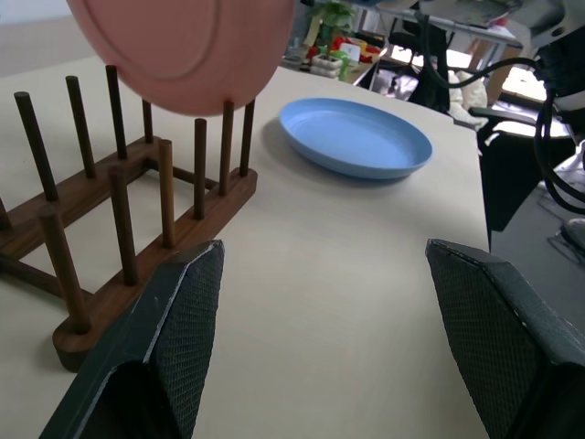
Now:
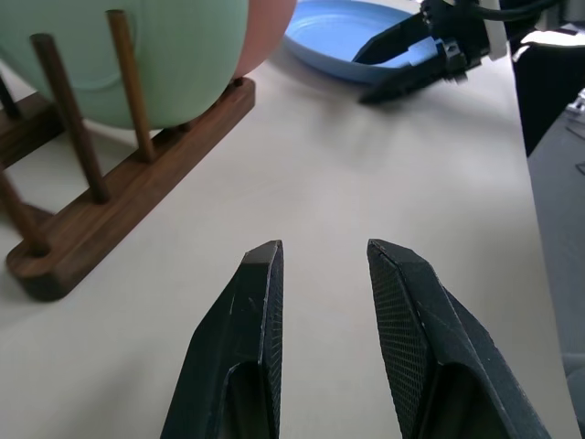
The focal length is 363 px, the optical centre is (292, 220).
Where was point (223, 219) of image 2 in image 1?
[231, 300]
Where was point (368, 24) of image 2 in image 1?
[358, 120]
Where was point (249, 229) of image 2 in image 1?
[253, 310]
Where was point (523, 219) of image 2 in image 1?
hidden
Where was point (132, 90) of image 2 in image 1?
[169, 195]
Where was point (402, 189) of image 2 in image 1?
[383, 278]
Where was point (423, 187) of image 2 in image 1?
[401, 277]
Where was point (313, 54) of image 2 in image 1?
[310, 151]
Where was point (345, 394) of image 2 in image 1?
out of view
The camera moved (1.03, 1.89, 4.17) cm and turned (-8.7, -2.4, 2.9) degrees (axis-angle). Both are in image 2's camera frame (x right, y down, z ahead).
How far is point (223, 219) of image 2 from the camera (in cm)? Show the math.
In image 1: (231, 300)
Lens distortion: small
With the camera's turn undone = (231, 300) rotated by (8.7, 2.4, -2.9) degrees = (250, 246)
Shift in x = 250 - 223 = 27 px
Pixels from centre = 250 - 292 = -42 px
Depth = (focal length * move right - pixels from centre * move ahead) / shift = (363 * 1.03 - (-42) * 4.17) / 27 = (373.89 - (-175.14)) / 27 = 549.03 / 27 = 20.3 cm
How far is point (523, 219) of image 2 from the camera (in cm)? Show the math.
In image 1: hidden, so can't triangulate
Depth by eye ~ 23.6 cm
